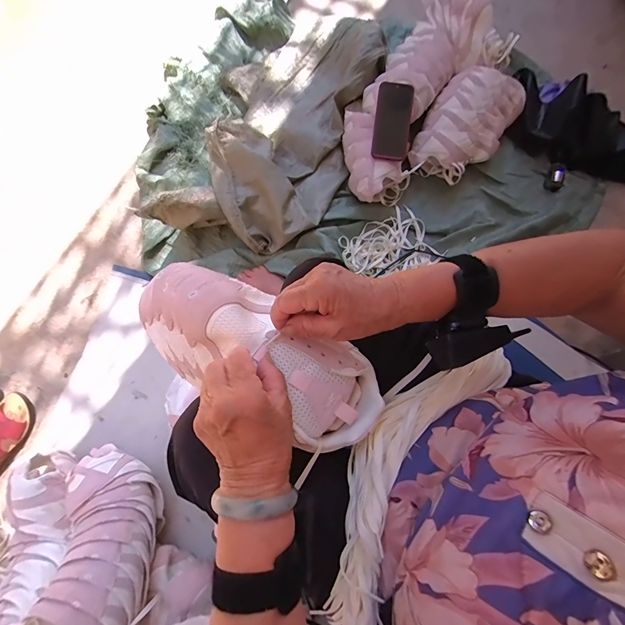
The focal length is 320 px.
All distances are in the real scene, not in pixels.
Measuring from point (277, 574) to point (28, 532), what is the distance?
0.646m

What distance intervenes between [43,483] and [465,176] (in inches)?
47.49

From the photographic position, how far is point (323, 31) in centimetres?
82.4

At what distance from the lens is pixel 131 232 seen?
83.4cm

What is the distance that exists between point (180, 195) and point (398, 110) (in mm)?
531

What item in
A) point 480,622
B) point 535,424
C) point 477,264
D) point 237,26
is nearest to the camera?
point 480,622

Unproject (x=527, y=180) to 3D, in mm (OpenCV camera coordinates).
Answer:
(592, -363, 873)

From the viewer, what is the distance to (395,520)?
301 mm

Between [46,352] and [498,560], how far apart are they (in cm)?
95.9

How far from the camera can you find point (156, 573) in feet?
1.966

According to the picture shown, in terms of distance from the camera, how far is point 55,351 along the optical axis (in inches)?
30.48

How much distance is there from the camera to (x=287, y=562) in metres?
0.235

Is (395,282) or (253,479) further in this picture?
(395,282)

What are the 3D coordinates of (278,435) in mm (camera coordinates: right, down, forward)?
(-27, 95, 245)

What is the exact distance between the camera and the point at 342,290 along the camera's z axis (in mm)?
258

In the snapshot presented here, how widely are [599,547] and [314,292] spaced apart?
23.1 cm

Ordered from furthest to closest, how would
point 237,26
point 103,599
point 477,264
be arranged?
point 237,26, point 103,599, point 477,264

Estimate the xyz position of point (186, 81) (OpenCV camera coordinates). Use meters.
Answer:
(-0.351, -0.647, 0.887)

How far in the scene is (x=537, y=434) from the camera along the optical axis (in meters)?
0.227

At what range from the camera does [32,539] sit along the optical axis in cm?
58.2

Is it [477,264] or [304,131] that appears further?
[304,131]

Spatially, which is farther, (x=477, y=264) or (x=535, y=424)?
(x=477, y=264)
